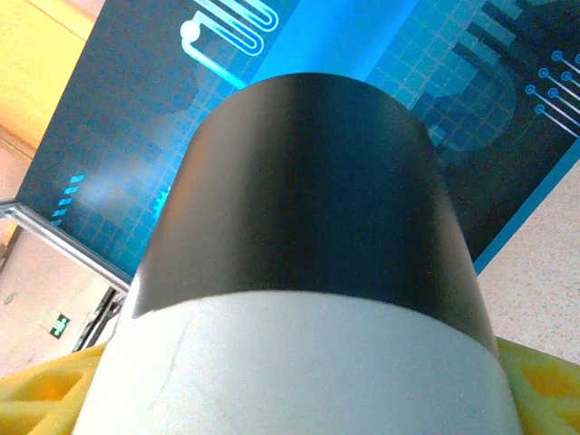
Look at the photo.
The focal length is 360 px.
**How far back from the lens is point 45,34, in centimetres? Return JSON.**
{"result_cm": 166.1}

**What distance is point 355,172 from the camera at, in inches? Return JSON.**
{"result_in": 2.8}

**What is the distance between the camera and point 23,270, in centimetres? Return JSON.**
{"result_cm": 308.0}

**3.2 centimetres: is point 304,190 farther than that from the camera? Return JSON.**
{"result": true}

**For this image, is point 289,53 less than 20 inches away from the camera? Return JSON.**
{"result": false}

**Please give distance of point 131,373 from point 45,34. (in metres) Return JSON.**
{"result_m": 2.168}

